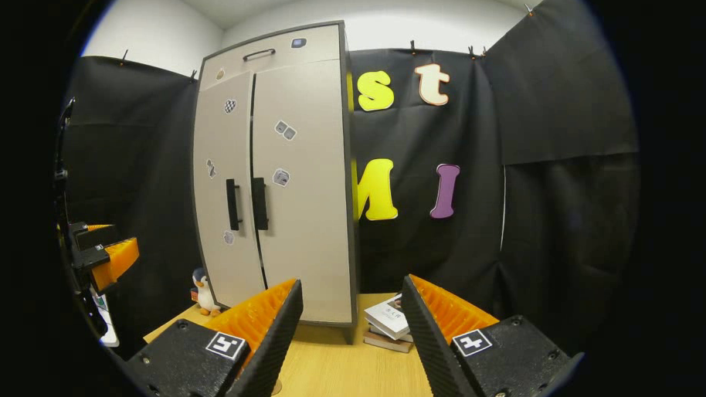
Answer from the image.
Estimate, in the real 3D scene, the distance from the spot at pixel (206, 275) to the spot at pixel (284, 235).
=> 39.1cm
Which is the far one, the spot at pixel (298, 171) or the spot at pixel (419, 241)?
=> the spot at pixel (419, 241)
distance camera the spot at pixel (476, 116)
=> 104.8cm
How far are the spot at pixel (476, 116) and the spot at pixel (298, 171) from each other?
=> 103.4cm
I want to know how far the spot at pixel (284, 235) is from the camera.
=> 57.5cm
Farther one, the spot at pixel (311, 373) or the spot at pixel (478, 120)?
=> the spot at pixel (478, 120)
Can you tell how far the spot at pixel (206, 275) is from the camera?
=> 64.5cm
